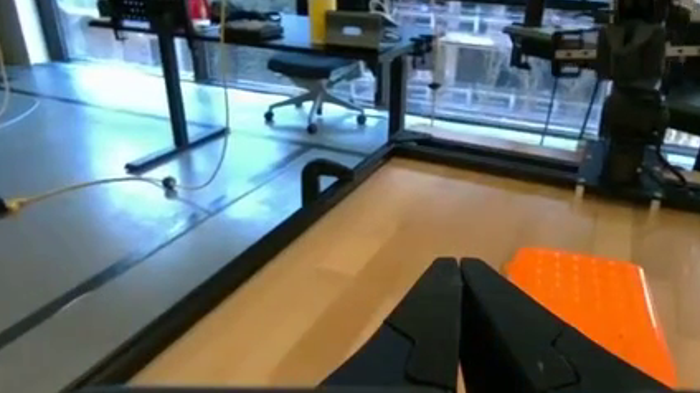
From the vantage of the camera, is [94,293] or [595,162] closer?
[595,162]

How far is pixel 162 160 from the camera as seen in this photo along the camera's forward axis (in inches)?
125.87

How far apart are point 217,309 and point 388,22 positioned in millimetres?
1862

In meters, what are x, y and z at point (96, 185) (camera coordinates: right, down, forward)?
(-1.283, -0.056, 2.883)

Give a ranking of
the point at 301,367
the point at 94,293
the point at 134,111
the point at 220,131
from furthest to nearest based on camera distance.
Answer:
the point at 134,111
the point at 220,131
the point at 94,293
the point at 301,367

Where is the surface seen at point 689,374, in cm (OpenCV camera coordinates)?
(30.2, 15.8, 44.2)

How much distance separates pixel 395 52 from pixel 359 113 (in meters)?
1.813

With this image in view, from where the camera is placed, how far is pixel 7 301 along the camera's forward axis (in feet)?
6.571

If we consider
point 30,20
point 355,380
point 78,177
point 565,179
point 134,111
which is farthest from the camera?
point 30,20

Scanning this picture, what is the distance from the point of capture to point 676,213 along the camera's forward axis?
714 mm

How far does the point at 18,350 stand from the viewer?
176.8 centimetres

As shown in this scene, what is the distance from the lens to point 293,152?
334.5 cm

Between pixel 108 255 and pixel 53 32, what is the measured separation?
3492 mm

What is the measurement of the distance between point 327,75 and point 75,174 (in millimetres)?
1605

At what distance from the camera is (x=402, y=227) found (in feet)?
2.260

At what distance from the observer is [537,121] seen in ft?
11.462

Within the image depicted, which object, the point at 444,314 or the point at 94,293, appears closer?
the point at 444,314

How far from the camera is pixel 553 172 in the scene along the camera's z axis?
802 millimetres

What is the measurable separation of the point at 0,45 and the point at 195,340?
199.86 inches

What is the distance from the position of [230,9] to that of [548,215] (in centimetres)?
247.2

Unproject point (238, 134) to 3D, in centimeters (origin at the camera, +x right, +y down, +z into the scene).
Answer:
(-71.8, -40.7, 360.9)

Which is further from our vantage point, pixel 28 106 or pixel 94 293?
pixel 28 106

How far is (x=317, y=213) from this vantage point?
0.708m
